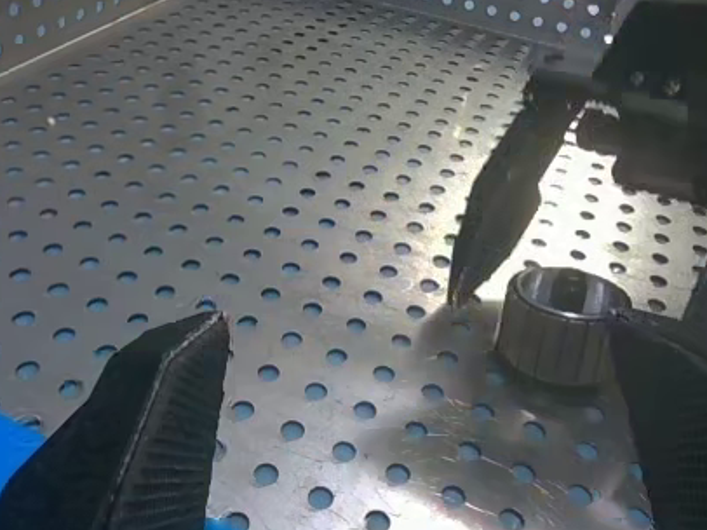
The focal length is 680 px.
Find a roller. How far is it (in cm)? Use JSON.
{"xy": [559, 325], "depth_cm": 19.7}
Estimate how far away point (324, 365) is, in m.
0.206
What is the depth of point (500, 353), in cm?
21.5
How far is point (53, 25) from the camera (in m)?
0.347
